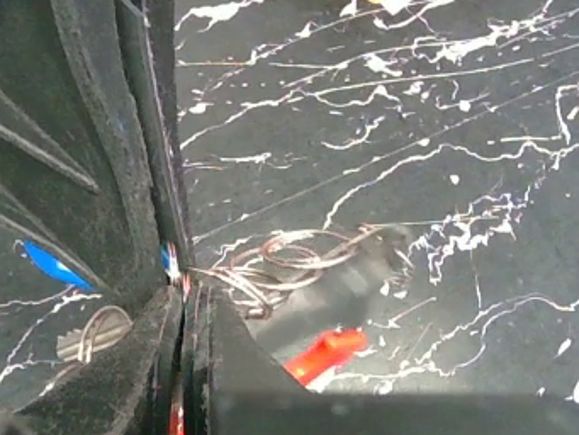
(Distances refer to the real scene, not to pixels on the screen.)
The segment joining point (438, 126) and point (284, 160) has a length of 0.093 m.
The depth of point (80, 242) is 0.156 m.
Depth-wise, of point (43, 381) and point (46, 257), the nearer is point (46, 257).
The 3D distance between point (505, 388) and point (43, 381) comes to 0.224 m.
